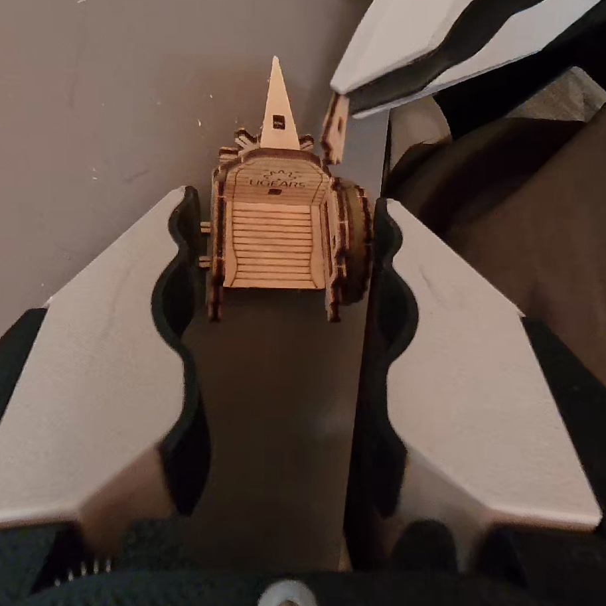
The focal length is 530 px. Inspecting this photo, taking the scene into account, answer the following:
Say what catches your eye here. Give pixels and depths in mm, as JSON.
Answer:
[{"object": "pointed fin", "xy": [277, 106], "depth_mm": 137}, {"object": "small wooden sub-assembly", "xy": [274, 240], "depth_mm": 136}, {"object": "grey table", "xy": [5, 164], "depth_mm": 128}]

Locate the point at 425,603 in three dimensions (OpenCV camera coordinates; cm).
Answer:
(1.2, 2.8, 5.4)

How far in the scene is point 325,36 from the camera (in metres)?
0.211

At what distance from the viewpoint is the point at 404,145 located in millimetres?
310

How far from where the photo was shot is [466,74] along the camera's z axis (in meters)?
0.143

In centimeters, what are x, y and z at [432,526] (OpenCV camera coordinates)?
(1.5, 2.5, 6.4)

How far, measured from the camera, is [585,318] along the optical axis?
204 millimetres

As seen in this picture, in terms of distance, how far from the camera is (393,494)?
3.11 inches

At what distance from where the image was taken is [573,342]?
201 mm

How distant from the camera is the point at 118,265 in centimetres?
10.3

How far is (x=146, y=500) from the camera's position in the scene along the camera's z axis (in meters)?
0.070
